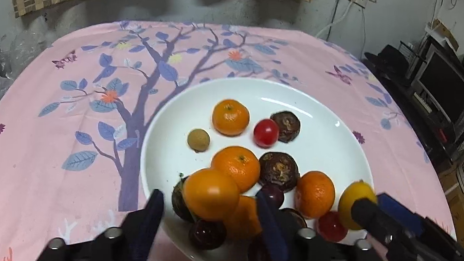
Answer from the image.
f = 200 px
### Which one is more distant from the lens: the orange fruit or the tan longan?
the tan longan

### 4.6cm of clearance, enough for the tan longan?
yes

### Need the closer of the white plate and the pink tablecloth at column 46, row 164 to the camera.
the pink tablecloth

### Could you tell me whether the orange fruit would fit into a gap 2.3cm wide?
no

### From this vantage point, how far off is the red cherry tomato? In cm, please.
about 21.6cm

